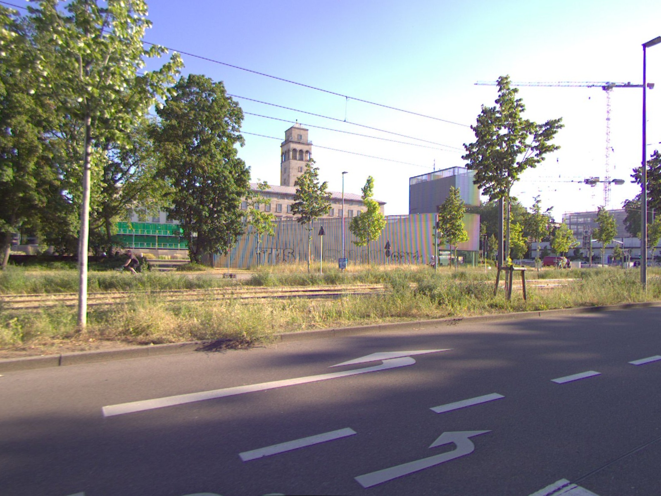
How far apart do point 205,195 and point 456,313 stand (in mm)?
34148

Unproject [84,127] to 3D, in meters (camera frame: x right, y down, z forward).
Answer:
(-3.58, -1.68, 5.74)

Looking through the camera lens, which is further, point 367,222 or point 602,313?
point 367,222

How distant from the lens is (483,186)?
1191 centimetres

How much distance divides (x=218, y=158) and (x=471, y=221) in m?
38.8

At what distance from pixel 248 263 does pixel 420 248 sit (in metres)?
25.6

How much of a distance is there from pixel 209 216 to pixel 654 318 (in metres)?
29.5

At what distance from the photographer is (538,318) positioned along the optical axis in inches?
360

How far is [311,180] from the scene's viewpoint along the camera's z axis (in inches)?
821

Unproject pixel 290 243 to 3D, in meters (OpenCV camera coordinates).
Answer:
(-4.39, -0.48, 44.12)

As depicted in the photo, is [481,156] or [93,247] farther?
[93,247]

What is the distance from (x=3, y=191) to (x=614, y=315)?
3371 cm

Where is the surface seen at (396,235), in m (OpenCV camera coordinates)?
(8.12, -1.52, 51.28)

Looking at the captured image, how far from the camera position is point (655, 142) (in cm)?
1825

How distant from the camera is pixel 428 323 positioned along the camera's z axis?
8063 millimetres

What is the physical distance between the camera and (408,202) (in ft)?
209

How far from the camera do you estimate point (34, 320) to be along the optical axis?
6.05 meters

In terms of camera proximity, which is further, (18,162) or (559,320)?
(18,162)

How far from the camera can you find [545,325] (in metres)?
8.34

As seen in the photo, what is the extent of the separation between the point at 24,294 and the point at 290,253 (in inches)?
1332

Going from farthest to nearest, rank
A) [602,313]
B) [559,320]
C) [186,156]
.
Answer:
1. [186,156]
2. [602,313]
3. [559,320]

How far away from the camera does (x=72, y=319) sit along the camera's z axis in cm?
657

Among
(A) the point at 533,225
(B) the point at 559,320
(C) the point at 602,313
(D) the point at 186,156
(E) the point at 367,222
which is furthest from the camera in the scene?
(E) the point at 367,222
